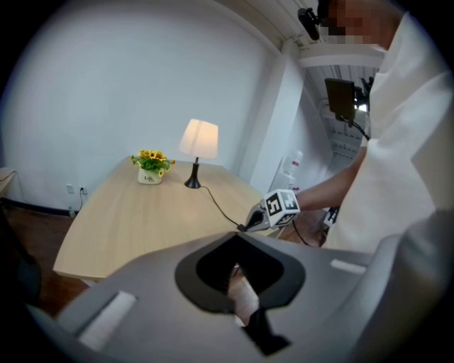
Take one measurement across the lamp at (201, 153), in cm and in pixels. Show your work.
Physical size ≈ 14.9 cm
Opposite edges: (186, 153), (217, 154)
Apparent size = √((217 - 186)² + (154 - 153)²) = 31 px
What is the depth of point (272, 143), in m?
1.258
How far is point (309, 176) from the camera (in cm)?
315.6
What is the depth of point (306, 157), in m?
2.533
